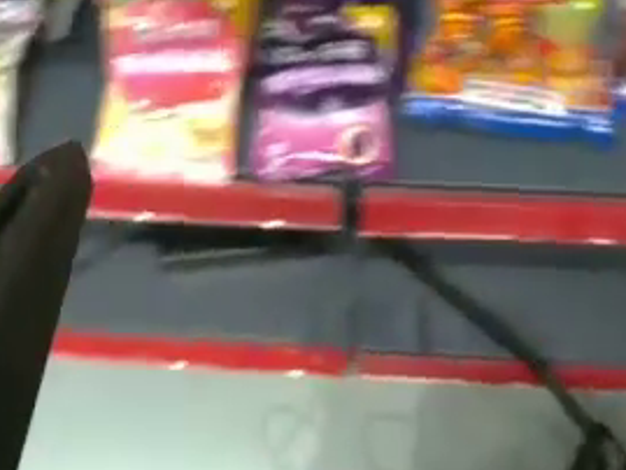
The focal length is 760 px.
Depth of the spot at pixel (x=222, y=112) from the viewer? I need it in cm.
Its depth is about 61.2 centimetres.

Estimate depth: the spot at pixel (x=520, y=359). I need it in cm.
The camera is 94.8 centimetres from the spot at pixel (x=520, y=359).

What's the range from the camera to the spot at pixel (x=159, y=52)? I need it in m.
It's 0.618 metres away.

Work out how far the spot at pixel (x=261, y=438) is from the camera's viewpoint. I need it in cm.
The camera is 106.8 centimetres from the spot at pixel (x=261, y=438).

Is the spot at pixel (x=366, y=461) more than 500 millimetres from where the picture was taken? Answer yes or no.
yes

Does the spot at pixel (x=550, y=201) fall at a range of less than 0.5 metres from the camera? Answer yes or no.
no

